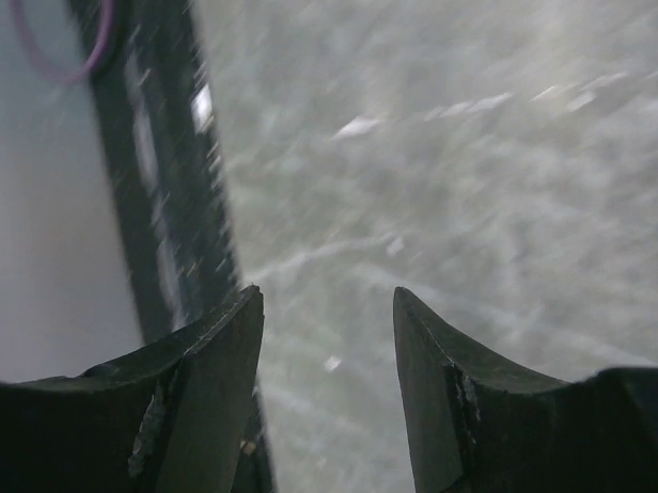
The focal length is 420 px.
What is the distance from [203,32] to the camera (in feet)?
1.07

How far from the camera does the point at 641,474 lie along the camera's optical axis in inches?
1.14

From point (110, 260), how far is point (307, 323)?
0.669ft

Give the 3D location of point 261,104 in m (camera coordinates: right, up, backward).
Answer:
(-0.051, 0.107, -0.316)

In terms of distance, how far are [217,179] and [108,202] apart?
0.12 metres

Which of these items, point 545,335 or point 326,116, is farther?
point 326,116

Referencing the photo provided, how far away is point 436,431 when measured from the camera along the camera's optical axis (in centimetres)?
7.8

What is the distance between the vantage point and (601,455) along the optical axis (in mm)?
33

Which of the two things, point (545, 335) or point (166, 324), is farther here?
point (166, 324)

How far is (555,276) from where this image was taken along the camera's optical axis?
0.26 m

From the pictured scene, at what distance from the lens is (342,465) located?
1.111ft

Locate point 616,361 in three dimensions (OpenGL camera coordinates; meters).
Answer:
(0.178, -0.071, -0.251)

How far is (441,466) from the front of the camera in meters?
0.07

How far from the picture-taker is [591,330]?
0.834ft

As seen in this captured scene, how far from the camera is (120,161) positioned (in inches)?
14.65

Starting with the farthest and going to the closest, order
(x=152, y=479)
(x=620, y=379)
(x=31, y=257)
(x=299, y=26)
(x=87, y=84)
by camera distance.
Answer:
(x=31, y=257) → (x=87, y=84) → (x=299, y=26) → (x=152, y=479) → (x=620, y=379)

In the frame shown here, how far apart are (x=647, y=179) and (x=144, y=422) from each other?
0.904 ft

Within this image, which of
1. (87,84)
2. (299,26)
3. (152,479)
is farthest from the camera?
(87,84)

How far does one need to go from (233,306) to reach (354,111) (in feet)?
0.67

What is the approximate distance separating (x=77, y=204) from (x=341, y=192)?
26.7 centimetres

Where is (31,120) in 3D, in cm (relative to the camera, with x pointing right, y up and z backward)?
(-28.6, 12.2, -40.8)

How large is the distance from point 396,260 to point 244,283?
0.13 meters
